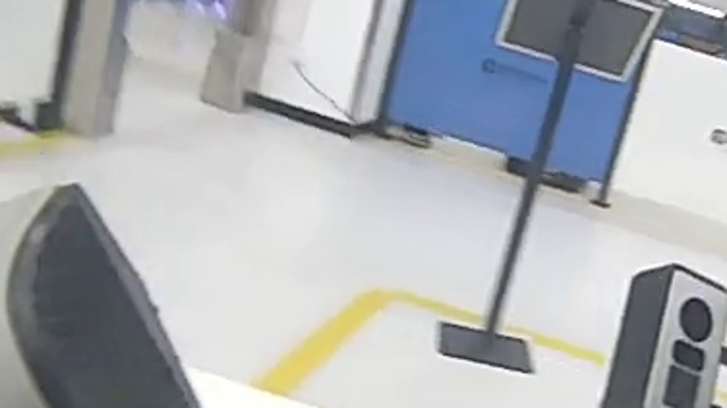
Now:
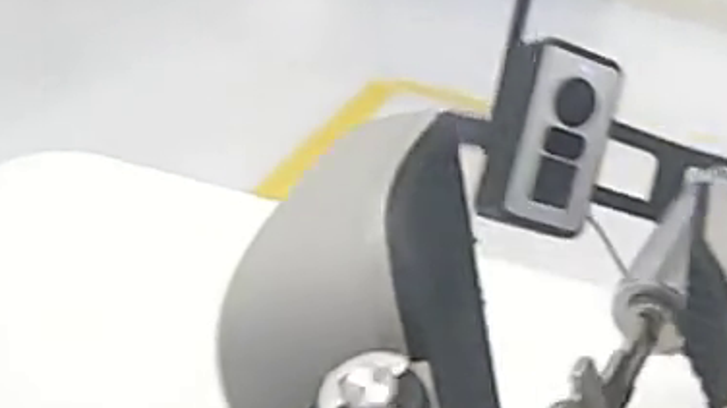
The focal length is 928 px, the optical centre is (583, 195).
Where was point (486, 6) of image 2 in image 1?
[481, 221]
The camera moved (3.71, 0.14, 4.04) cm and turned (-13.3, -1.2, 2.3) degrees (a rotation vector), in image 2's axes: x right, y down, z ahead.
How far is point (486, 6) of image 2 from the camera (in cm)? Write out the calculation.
In image 1: (481, 221)
Lens distortion: small
Without the rotation = (481, 221) rotated by (13.3, 1.2, -2.3) degrees = (496, 7)
Parallax in x = 496 − 486 = 10 px
Pixels from centre = 496 − 583 = -87 px
Depth = (focal length × move right − pixels from centre × move ahead) / parallax = (928 × 3.71 − (-87) × 4.04) / 10 = (3442.88 − (-351.48)) / 10 = 3794.36 / 10 = 379.4 cm
